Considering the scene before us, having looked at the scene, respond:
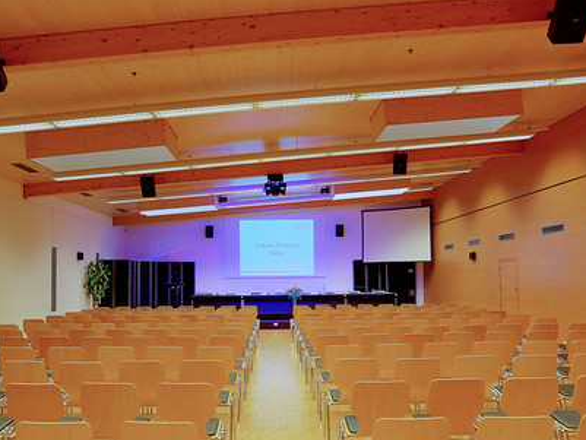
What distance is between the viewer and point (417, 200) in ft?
68.5

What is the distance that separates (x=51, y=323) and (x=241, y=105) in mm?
5723

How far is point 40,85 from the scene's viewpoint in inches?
285

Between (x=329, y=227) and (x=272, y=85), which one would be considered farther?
(x=329, y=227)

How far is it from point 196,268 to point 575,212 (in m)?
13.8

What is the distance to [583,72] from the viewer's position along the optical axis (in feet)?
24.7

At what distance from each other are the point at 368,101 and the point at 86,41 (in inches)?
184

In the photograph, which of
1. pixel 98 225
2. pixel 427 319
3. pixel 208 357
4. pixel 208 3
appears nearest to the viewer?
pixel 208 3

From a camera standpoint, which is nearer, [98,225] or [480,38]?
[480,38]

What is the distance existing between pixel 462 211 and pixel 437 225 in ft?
8.28

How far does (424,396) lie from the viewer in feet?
17.6

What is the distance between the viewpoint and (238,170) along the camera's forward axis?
1336cm

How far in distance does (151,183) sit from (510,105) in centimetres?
707

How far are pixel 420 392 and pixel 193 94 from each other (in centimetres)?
493

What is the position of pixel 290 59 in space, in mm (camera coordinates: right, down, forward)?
(-44, -1892, 7021)

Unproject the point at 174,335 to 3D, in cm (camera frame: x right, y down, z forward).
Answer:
(-162, 158, 787)

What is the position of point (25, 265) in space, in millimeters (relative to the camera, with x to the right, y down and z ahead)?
(-6395, 1092, 13758)

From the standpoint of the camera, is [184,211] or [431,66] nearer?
[431,66]

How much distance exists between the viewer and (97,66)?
686 centimetres

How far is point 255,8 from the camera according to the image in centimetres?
556

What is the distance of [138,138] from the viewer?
9.03 metres

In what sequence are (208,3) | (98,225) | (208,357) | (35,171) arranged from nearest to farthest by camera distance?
(208,3) → (208,357) → (35,171) → (98,225)

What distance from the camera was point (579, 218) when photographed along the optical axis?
35.5ft
